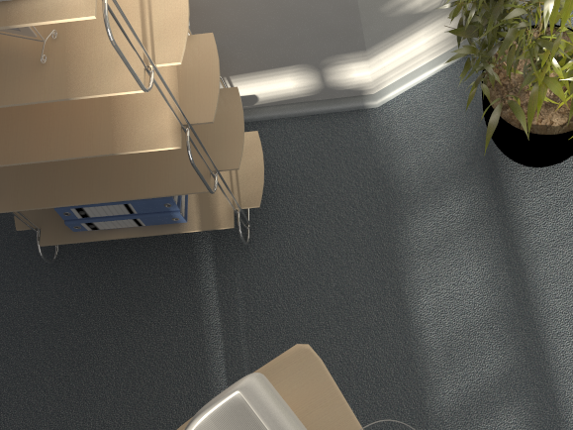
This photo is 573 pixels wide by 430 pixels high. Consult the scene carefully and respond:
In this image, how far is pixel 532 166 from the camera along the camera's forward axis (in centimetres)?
241

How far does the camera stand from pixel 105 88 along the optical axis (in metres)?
1.75

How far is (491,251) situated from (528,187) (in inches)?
8.6

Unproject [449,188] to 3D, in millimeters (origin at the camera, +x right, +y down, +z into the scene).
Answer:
(468, -75, 2490)

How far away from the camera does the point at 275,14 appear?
87.9 inches

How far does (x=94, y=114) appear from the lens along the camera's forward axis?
203cm

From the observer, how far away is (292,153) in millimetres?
2620

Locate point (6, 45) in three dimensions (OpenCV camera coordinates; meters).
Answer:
(-0.56, -0.34, 1.83)

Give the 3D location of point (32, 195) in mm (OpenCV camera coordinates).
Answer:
(-638, -48, 2275)

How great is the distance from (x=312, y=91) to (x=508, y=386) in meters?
1.01

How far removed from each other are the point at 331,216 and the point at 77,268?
29.6 inches

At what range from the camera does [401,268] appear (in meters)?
2.43

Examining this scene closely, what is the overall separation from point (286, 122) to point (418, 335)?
2.52 feet

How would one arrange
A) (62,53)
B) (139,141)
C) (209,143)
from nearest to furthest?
(62,53) < (139,141) < (209,143)

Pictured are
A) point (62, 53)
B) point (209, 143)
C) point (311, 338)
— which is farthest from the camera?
point (311, 338)

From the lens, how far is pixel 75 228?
96.9 inches

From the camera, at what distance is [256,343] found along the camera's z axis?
7.95ft

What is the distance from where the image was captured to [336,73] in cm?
250

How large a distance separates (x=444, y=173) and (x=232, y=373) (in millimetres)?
823

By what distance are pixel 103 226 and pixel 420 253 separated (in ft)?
2.87

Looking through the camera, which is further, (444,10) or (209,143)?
(444,10)

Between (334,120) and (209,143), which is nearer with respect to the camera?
(209,143)

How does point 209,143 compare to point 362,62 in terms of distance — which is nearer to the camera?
point 209,143
